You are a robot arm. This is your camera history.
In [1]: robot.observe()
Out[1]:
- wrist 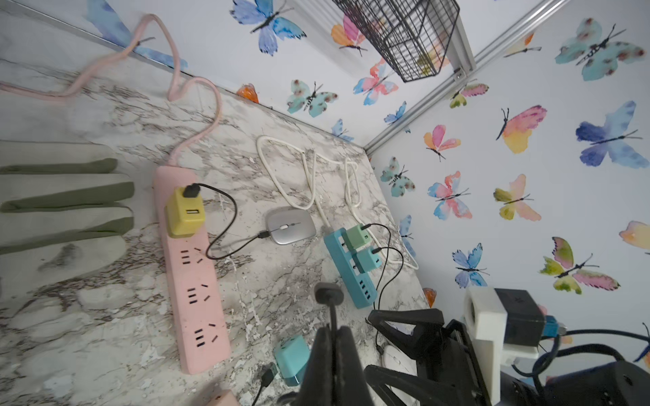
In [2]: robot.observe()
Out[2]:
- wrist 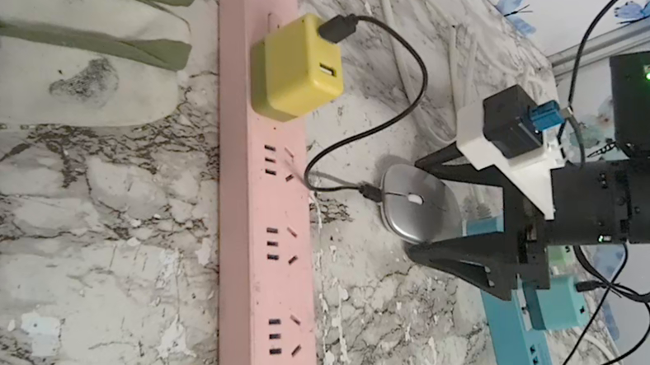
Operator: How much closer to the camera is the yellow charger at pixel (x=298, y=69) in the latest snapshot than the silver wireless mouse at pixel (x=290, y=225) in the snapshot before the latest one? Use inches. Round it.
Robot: 5
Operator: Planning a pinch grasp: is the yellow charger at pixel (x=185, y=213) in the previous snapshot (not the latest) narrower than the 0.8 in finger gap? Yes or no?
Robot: no
